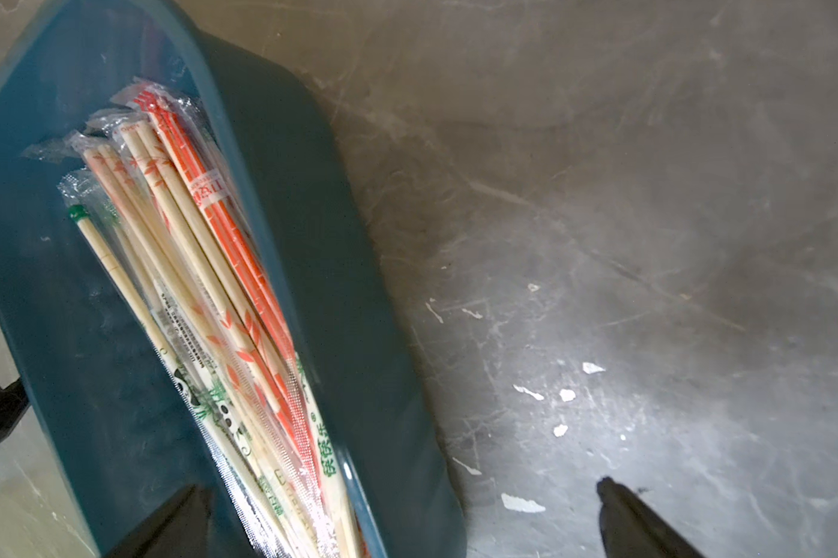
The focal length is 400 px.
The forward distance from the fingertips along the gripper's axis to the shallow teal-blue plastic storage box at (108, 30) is 8.1 centimetres.
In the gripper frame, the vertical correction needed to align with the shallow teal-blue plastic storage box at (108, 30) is 9.5 centimetres up.
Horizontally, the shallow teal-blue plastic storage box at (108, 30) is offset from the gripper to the left.
